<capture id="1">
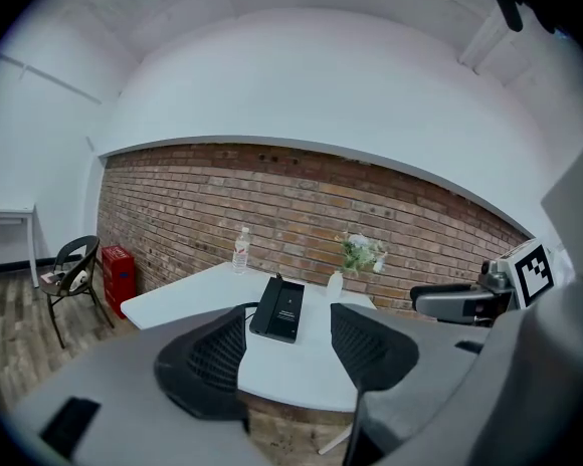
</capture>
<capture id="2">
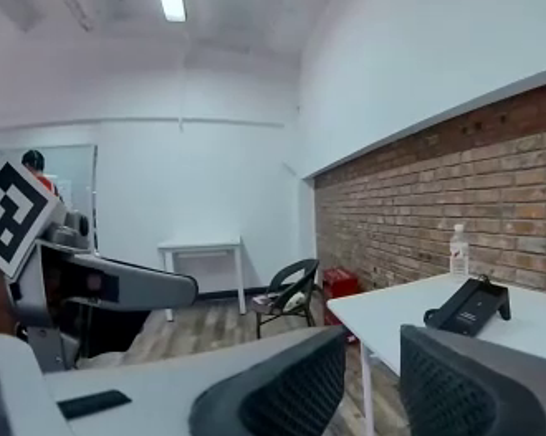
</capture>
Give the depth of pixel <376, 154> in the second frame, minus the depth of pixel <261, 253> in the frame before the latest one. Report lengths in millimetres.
733 millimeters
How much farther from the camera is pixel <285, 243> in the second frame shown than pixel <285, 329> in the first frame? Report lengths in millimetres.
2908 millimeters
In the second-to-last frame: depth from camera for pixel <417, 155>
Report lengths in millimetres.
~561 millimeters
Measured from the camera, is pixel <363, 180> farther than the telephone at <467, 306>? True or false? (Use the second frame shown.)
true
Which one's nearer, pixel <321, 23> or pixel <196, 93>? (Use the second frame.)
pixel <321, 23>
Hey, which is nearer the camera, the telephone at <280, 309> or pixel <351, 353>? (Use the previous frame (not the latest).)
pixel <351, 353>
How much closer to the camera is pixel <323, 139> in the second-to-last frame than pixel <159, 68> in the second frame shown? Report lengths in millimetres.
2472 millimeters
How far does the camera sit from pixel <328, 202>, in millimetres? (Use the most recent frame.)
~2589 millimeters
